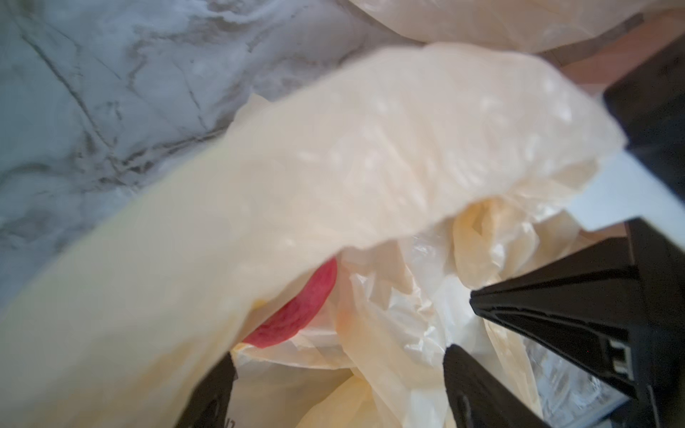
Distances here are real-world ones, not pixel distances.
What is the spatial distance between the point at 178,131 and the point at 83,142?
0.171 ft

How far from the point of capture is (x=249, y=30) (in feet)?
0.538

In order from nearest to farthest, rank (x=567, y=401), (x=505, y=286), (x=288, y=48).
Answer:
1. (x=505, y=286)
2. (x=288, y=48)
3. (x=567, y=401)

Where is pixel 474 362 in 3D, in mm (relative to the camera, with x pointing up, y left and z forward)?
(-43, -45, 79)

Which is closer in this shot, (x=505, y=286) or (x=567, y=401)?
(x=505, y=286)

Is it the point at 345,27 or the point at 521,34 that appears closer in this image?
the point at 521,34

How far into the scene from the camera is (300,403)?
17.9cm

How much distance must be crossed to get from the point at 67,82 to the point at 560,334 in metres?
0.298

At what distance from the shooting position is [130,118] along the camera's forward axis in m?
0.150

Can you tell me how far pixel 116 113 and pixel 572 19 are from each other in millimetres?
268

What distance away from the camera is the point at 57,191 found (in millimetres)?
143

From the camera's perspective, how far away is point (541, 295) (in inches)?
4.86

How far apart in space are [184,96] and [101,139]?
0.055 m

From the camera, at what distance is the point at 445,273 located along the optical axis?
0.199 metres

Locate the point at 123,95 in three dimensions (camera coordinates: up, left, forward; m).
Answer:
(0.074, 0.134, 0.149)

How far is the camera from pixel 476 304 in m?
0.150

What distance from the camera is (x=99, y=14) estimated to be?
0.145 metres

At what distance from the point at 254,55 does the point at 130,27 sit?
73 millimetres

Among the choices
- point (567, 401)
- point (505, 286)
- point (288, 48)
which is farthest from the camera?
point (567, 401)

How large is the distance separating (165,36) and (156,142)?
63 mm

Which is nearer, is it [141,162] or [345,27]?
[141,162]

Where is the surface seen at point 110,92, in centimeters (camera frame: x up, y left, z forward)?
(7.5, 14.0, 14.7)

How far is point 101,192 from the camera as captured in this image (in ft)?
0.486
